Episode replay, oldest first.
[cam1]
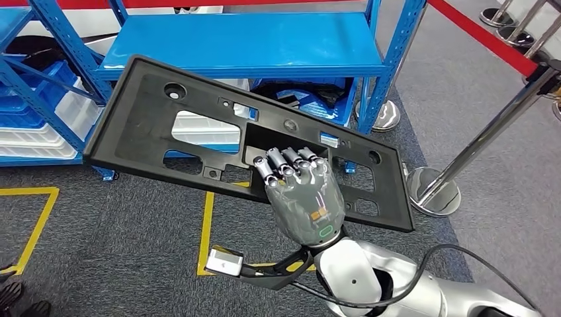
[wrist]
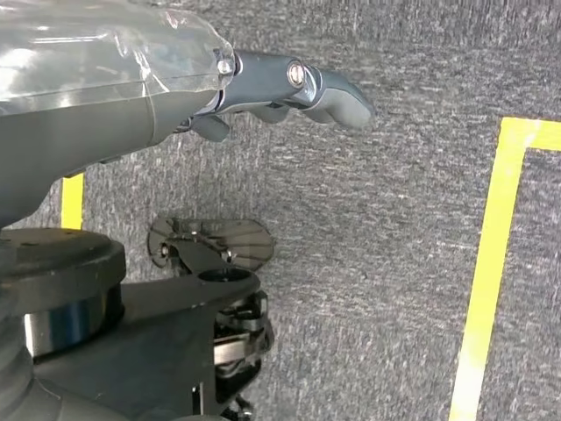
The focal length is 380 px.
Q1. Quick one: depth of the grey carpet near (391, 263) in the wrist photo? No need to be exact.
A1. It's about 51 cm away.

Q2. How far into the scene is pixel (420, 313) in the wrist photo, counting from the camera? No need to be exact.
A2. The depth is 52 cm.

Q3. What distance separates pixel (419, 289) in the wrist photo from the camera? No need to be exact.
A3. Maybe 52 cm.

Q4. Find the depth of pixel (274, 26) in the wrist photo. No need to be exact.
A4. The depth is 50 cm.

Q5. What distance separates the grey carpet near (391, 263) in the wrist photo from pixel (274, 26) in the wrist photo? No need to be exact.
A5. Roughly 35 cm.

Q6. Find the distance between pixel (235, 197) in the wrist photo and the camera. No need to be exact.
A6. About 51 cm from the camera.

